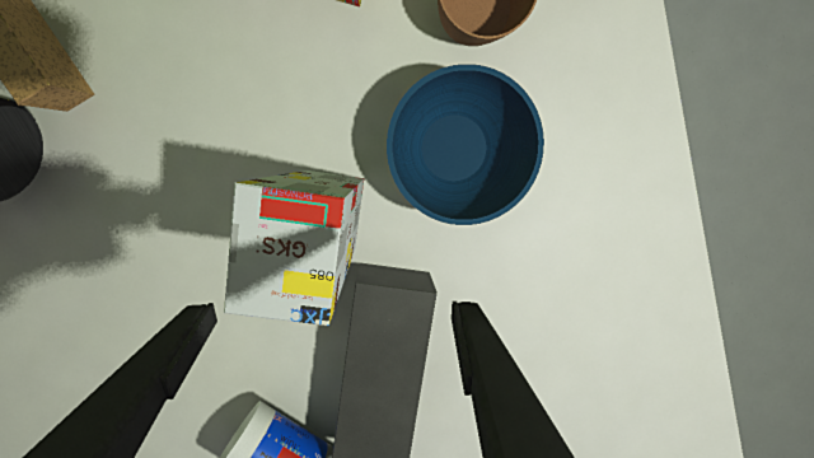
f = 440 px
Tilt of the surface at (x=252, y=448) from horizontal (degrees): 35
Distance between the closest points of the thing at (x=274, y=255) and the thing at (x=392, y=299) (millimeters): 13
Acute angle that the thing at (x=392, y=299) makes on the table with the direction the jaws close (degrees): 81
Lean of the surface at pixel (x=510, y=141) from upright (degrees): 32
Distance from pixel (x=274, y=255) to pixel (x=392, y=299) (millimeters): 141
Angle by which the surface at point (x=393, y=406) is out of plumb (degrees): 90
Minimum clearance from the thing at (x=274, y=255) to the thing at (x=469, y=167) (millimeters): 22
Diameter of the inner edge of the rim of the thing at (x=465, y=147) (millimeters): 102
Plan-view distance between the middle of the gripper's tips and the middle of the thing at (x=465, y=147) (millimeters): 85
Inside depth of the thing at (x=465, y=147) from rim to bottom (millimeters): 54
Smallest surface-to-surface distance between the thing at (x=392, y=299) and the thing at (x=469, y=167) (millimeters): 51
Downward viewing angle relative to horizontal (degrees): 80
